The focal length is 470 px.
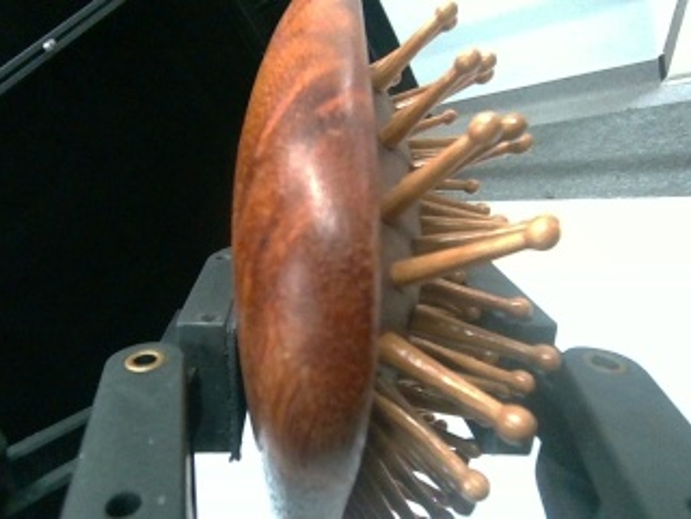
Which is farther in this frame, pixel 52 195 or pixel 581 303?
pixel 52 195

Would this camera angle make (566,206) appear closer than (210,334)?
No

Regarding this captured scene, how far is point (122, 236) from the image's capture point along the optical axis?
1149 millimetres

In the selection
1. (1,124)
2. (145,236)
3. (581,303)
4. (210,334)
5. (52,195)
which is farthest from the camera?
(145,236)

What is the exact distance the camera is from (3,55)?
90.5cm

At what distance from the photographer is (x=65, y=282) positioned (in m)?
1.069

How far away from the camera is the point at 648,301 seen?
35.3cm

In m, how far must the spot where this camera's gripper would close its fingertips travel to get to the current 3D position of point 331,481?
0.055

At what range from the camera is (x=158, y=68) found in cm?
116.8

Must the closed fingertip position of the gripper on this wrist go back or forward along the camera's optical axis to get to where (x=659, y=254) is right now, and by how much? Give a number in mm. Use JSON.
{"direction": "forward", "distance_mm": 267}

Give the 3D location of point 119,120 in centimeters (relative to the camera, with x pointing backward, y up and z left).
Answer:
(-110.7, 34.5, 55.7)

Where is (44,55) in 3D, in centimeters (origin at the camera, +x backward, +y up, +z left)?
(-96.0, 44.7, 65.8)

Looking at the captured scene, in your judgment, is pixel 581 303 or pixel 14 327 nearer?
pixel 581 303

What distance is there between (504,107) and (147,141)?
126.5 centimetres

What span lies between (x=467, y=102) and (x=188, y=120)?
1.105m

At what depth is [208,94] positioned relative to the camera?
4.205 feet

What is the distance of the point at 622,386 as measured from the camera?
0.071 meters

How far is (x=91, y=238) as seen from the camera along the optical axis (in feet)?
3.599

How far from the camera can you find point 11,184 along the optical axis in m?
0.950

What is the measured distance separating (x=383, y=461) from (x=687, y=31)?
1.981 m

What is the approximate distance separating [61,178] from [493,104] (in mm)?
1481

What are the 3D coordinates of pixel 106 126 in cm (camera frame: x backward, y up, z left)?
(-108.6, 32.3, 58.0)

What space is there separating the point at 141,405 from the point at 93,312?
1.231 metres

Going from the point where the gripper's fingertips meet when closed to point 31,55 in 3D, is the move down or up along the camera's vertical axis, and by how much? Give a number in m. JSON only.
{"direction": "up", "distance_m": 0.447}

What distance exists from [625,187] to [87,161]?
1.357 m

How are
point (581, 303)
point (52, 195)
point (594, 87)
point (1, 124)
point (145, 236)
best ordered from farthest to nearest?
point (594, 87), point (145, 236), point (52, 195), point (1, 124), point (581, 303)

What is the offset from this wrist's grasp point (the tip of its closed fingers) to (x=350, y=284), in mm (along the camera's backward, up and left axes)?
(56, 3, -3)
